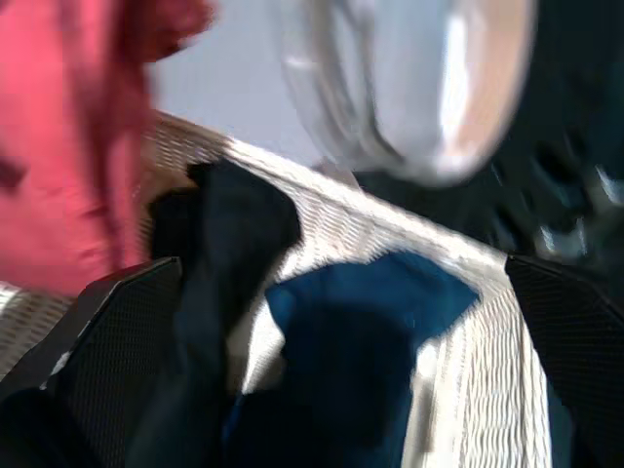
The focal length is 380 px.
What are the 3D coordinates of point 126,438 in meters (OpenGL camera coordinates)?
(-0.036, -0.041, -0.075)

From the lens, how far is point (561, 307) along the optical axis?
8.5 centimetres

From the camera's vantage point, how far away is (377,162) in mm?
343

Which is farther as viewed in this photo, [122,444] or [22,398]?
[122,444]

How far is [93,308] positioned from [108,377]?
1.3cm

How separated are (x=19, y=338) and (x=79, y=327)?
276 millimetres

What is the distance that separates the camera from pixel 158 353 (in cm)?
9.2

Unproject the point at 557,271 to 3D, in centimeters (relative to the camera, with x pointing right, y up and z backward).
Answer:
(5.6, -0.9, -8.6)

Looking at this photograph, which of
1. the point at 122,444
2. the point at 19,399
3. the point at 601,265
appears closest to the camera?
the point at 19,399

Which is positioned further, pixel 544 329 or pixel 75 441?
pixel 544 329

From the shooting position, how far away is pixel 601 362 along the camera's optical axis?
74 millimetres

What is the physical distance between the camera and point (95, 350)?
6.6 cm

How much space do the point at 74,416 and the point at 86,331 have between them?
0.013 metres

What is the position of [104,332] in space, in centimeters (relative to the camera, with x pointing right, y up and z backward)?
(-3.7, -1.8, -6.9)

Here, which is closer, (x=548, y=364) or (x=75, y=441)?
(x=75, y=441)

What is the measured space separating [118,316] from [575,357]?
0.095 m

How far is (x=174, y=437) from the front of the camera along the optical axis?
9.30 inches

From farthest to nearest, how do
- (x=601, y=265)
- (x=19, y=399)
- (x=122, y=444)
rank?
(x=601, y=265) → (x=122, y=444) → (x=19, y=399)

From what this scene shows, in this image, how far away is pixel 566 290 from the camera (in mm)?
82

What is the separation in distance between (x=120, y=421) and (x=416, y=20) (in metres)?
0.310

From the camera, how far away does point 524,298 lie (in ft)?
0.333

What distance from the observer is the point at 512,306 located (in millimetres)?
325
